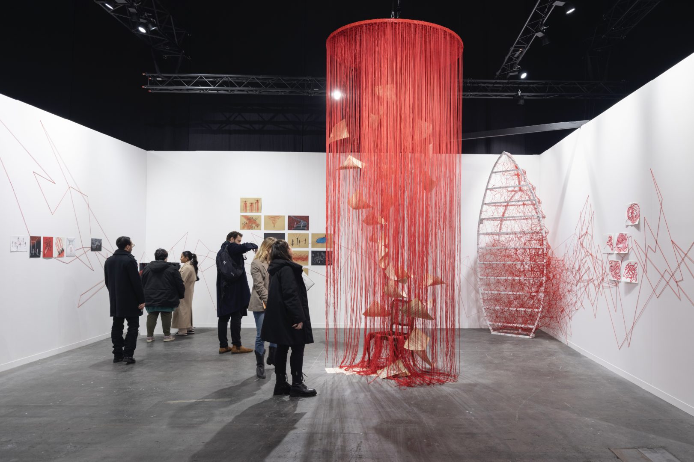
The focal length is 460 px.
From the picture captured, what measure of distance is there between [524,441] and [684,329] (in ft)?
5.22

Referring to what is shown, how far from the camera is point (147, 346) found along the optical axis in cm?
537

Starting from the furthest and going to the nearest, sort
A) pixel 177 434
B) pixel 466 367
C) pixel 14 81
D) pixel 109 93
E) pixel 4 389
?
pixel 109 93, pixel 14 81, pixel 466 367, pixel 4 389, pixel 177 434

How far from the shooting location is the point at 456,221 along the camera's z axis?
3.88 metres

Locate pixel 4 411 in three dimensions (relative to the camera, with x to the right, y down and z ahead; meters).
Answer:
(-2.35, 1.24, 3.12)

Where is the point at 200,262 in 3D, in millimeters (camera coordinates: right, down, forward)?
(-2149, 461, 6668)

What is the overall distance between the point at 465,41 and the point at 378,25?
420cm

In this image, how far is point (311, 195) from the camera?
6.81 meters

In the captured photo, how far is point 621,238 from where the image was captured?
168 inches

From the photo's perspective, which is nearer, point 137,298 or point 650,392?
point 650,392

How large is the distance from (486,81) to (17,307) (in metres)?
6.46

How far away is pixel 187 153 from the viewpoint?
6.81 metres

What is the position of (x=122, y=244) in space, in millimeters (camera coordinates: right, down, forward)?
(-2218, 129, 4504)

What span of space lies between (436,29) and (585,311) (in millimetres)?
3484

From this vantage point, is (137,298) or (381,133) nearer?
(381,133)

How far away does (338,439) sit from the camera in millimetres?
2707

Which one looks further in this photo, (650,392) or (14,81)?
(14,81)

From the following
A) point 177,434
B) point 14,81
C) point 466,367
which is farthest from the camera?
point 14,81

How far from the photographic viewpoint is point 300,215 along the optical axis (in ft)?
22.3

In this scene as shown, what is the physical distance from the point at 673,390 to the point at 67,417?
4305mm

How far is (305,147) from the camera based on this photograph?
7.47 meters

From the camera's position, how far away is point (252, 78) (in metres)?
6.74

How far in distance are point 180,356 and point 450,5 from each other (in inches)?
256
